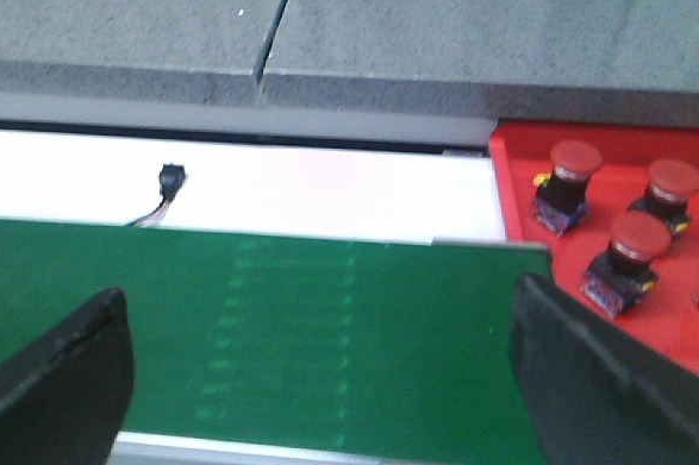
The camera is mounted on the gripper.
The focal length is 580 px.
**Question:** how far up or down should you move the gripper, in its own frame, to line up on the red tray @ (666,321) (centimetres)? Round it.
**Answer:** down: 18 centimetres

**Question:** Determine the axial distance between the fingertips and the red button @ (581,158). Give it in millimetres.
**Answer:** approximately 325 millimetres

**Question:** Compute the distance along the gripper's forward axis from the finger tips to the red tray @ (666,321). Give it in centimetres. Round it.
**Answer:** approximately 26 centimetres

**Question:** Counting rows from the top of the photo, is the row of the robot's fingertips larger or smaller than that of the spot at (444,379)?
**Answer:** smaller

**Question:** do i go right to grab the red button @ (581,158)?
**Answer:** yep

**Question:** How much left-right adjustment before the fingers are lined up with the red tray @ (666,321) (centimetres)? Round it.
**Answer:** right: 25 centimetres

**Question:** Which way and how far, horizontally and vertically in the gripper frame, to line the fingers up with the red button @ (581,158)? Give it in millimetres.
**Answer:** right: 197 millimetres and down: 81 millimetres

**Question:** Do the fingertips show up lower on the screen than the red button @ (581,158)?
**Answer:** yep

